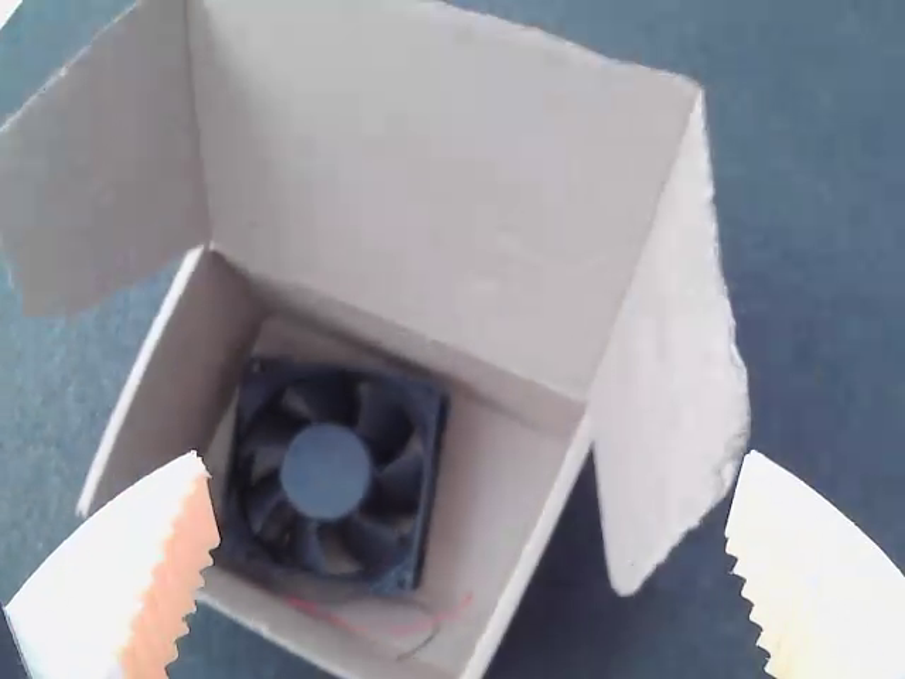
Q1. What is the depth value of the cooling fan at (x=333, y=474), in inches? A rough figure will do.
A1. 13

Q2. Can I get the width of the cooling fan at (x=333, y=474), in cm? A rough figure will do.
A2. 9

